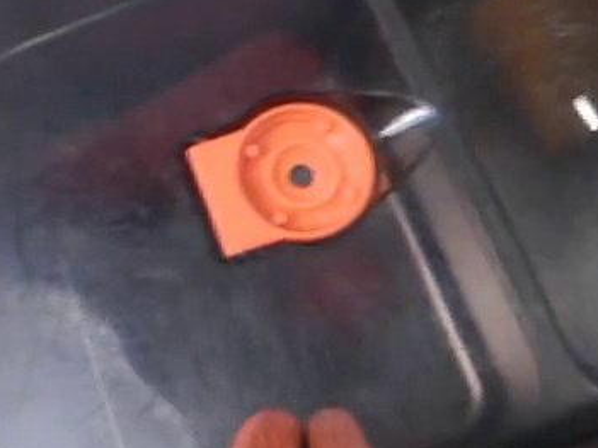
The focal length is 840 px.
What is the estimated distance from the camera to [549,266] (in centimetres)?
23.4

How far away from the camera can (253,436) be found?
0.106 meters

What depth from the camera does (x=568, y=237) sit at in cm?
23.6

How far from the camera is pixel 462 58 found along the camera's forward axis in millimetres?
241

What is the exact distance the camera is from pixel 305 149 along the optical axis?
19.1 centimetres

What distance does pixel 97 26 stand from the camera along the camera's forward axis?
205mm

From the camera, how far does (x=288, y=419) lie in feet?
0.365
